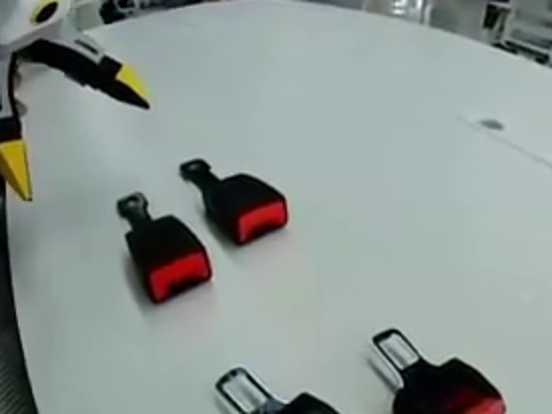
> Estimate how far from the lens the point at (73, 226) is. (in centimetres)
40.5 centimetres
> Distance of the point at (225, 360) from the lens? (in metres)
0.262 metres
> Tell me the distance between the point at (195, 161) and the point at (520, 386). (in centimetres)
39.3 centimetres
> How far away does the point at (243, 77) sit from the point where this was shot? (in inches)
29.2 inches
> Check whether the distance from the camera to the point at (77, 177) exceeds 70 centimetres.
no
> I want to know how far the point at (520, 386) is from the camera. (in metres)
0.228 metres
